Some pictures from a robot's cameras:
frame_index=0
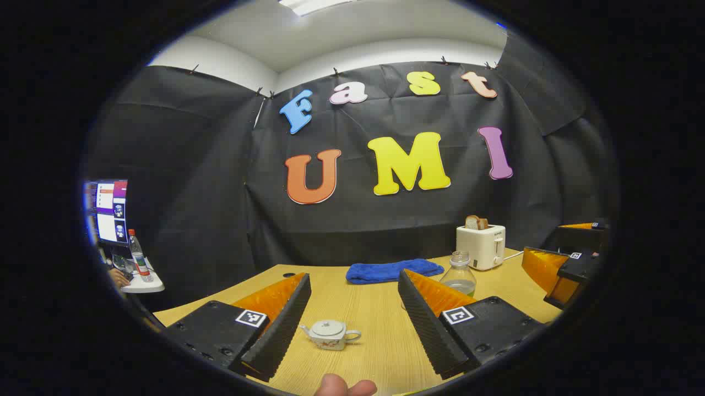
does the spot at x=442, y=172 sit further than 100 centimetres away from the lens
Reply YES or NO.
NO
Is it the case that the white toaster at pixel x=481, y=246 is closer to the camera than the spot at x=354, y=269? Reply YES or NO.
YES
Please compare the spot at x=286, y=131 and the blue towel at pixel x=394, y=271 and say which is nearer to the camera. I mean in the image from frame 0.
blue towel at pixel x=394, y=271
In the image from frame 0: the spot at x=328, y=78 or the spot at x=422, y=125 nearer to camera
spot at x=422, y=125
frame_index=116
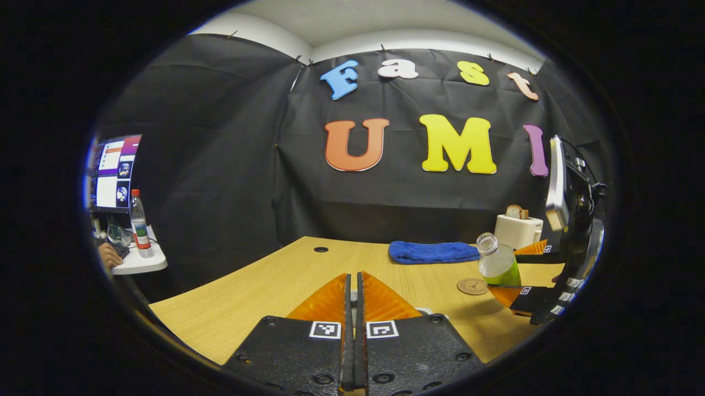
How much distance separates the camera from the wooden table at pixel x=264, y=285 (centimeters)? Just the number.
30.4
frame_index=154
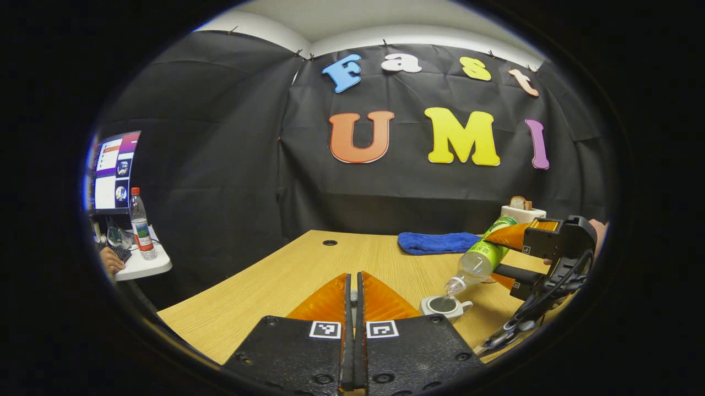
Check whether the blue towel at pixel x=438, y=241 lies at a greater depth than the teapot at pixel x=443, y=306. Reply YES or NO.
YES
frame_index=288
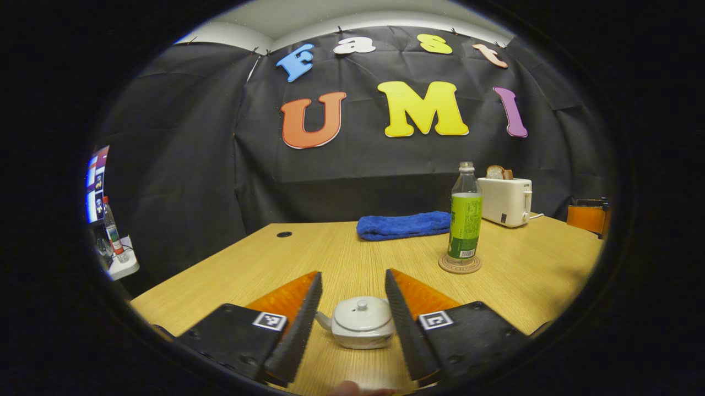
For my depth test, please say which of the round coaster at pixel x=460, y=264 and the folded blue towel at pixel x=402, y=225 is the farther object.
folded blue towel
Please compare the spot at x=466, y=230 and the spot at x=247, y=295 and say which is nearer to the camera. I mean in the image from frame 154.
spot at x=247, y=295
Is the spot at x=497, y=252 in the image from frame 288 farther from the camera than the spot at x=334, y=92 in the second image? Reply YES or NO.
NO
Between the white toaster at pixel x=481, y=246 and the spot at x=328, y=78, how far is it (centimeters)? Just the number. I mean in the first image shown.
134.7
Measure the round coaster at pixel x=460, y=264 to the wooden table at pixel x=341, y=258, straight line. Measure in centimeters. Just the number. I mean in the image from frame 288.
23.7
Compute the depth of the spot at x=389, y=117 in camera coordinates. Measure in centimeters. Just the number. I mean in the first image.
75.4
